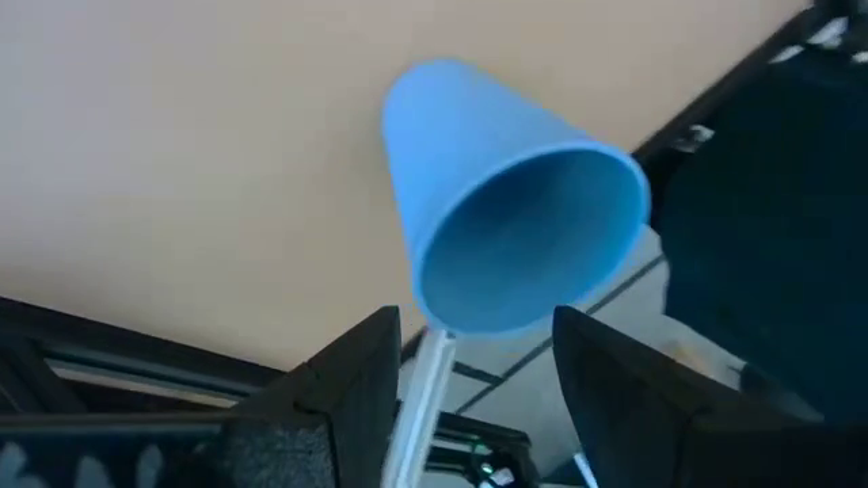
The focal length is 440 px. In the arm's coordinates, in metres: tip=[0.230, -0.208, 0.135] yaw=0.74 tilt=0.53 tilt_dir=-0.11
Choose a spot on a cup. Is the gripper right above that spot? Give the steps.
Cup: at (505, 221)
Where the gripper would land: (425, 231)
Gap right in the image ~ 0.053 m
Gap up in the image ~ -0.041 m, ignoring height (the point only appears above the landing spot because of the viewpoint)
Image right, in the arm's axes = (cos(yaw), sin(yaw)) = (cos(0.74), sin(0.74)) = (0.738, 0.674)
Image up, in the arm's axes = (-sin(yaw), cos(yaw)) = (-0.674, 0.738)
Move = gap right * image right + gap up * image up = 0.053 * (0.738, 0.674) + (-0.041) * (-0.674, 0.738) = (0.067, 0.005) m
New position = tip + move = (0.230, -0.208) + (0.067, 0.005) = (0.297, -0.203) m
Distance to move = sqrt(0.067**2 + 0.005**2) = 0.067 m
Lined up (within 0.02 m)? 0.067 >= 0.02, so no
